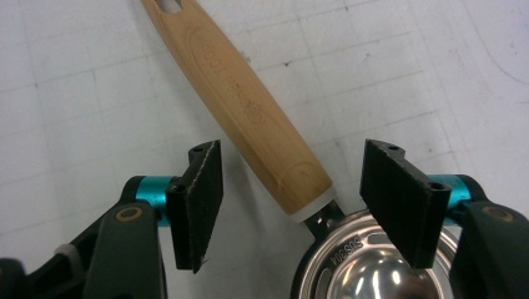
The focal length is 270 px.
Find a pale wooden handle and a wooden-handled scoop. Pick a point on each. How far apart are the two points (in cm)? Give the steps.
Pale wooden handle: at (241, 106), depth ≈ 9.9 cm
Wooden-handled scoop: at (262, 125), depth ≈ 9.8 cm
Gap across the image ≈ 1.0 cm
Depth gap = 9.9 - 9.8 = 0.1 cm
Total distance = √(gap across the image² + depth gap²) = √(1.0² + 0.1²) = 1.0 cm
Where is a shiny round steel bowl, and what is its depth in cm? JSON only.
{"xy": [367, 267], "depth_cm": 9.7}
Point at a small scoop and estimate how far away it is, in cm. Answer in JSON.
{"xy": [293, 187], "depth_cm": 9.4}
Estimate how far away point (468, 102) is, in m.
0.122
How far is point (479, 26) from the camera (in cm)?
12.7
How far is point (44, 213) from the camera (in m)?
0.108
